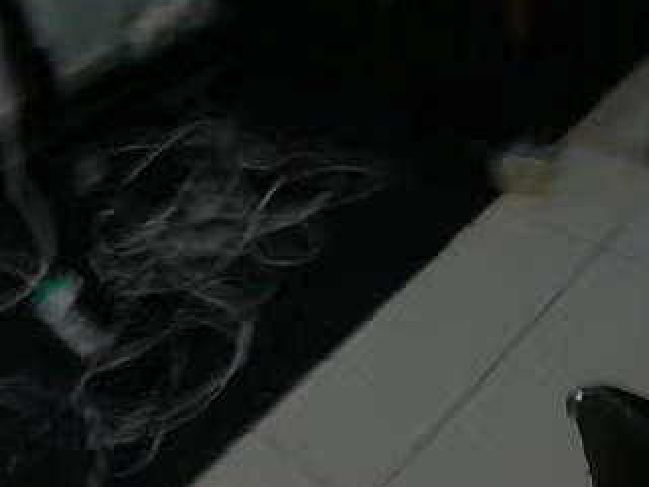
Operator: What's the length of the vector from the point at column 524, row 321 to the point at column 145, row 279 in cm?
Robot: 55.4 centimetres
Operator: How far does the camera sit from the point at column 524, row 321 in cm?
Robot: 111.0 centimetres
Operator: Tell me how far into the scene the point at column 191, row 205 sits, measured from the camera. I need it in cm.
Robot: 136.5 centimetres
